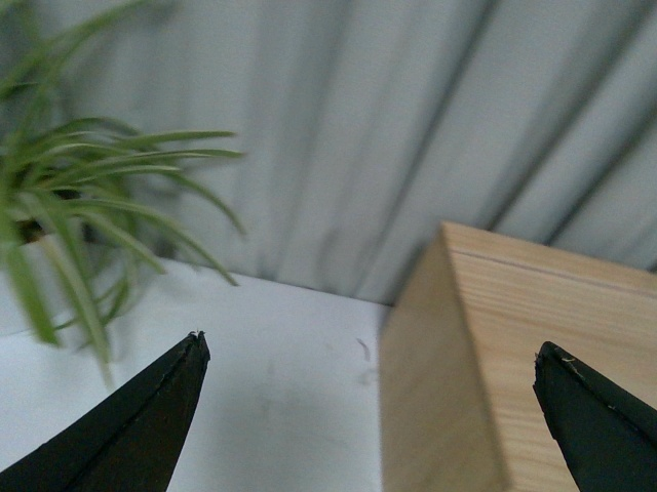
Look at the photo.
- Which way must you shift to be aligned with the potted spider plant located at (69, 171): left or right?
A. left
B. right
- A.
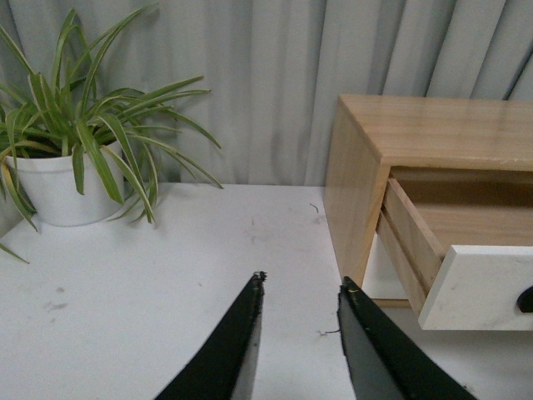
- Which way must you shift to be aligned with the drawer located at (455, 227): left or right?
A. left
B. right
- B.
